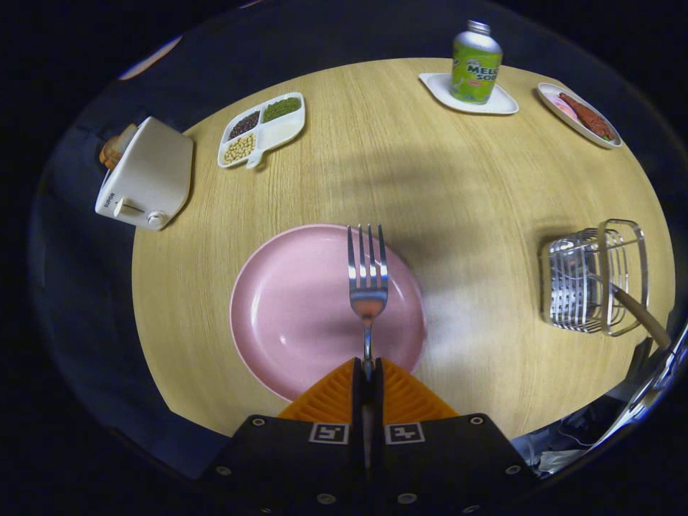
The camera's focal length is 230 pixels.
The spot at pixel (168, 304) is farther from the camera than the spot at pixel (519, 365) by 0.15 meters.
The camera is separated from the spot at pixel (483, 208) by 0.21 meters.
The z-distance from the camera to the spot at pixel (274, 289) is 0.25 meters.
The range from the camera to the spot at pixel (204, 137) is 0.37 meters.
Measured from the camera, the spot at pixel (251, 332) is 0.25 meters away.
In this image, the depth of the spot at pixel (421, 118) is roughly 0.24 meters.
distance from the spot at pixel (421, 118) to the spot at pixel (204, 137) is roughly 0.43 meters
